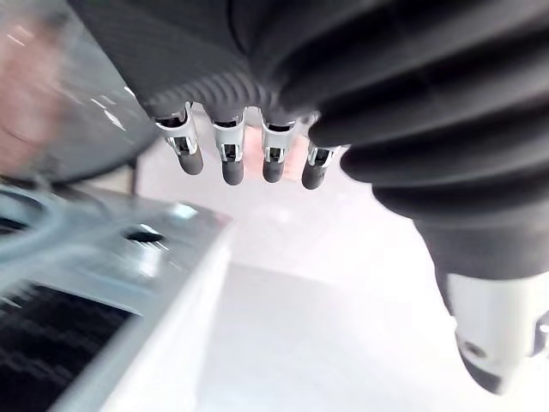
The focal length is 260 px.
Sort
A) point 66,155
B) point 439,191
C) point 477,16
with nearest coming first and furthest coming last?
point 477,16
point 439,191
point 66,155

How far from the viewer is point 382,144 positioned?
64 millimetres

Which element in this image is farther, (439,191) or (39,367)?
(39,367)

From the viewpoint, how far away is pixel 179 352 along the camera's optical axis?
221 mm

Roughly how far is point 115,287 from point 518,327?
0.775 feet

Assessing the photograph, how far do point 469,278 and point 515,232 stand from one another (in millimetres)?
25

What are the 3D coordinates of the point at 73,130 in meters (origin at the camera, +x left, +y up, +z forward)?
(0.349, 0.141, 0.433)

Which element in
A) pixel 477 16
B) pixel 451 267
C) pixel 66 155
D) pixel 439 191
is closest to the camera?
pixel 477 16

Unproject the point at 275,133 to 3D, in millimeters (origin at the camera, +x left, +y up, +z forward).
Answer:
(4, 53, 168)

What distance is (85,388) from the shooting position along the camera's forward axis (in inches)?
4.69

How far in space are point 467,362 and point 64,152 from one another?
562 mm

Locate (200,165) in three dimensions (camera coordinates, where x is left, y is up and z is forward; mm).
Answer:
(60, 37, 190)

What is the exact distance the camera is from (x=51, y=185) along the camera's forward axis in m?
0.409

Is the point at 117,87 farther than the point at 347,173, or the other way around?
the point at 117,87

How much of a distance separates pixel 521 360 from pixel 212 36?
0.151 meters

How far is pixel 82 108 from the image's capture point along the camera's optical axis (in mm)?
439

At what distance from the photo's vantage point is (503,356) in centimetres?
9.7

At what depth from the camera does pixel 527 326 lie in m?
0.086

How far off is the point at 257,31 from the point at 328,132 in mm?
32

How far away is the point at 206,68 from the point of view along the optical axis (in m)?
0.085

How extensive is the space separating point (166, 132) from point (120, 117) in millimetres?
380

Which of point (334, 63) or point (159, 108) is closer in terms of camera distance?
point (334, 63)

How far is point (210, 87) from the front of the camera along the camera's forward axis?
0.094 metres
